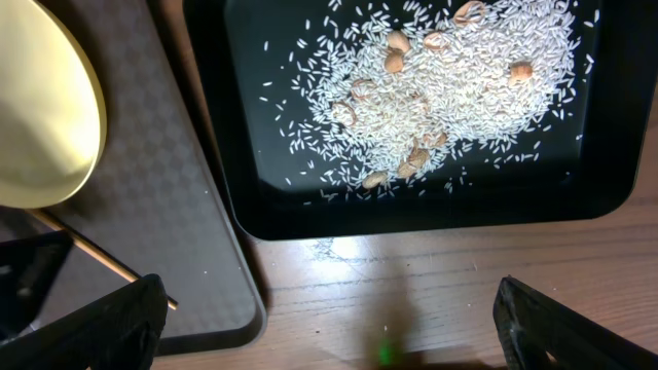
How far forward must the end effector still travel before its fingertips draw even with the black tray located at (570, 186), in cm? 15.8 centimeters
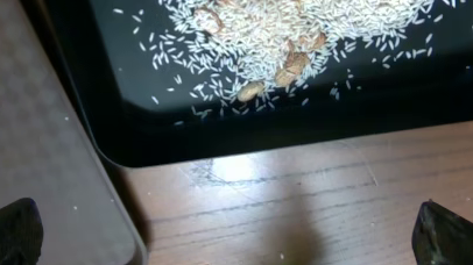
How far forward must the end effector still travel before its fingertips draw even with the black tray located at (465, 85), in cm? 16.2 centimeters
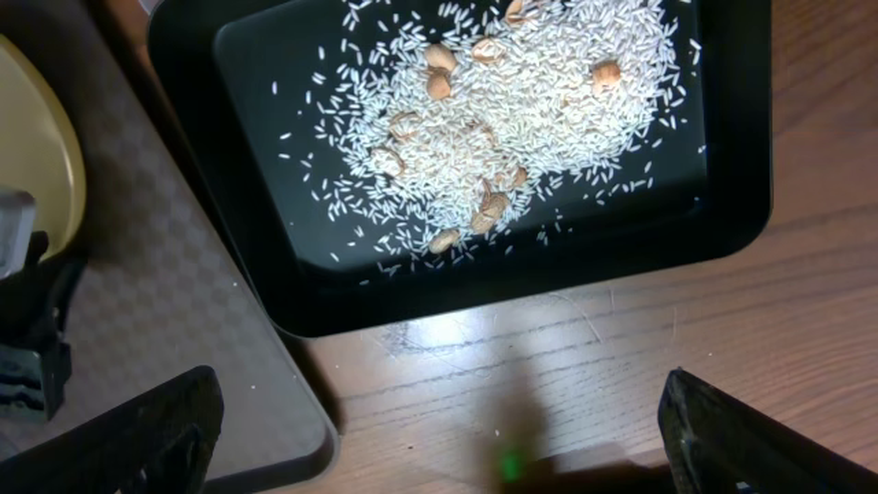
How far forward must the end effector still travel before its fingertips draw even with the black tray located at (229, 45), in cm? 19.2 centimeters
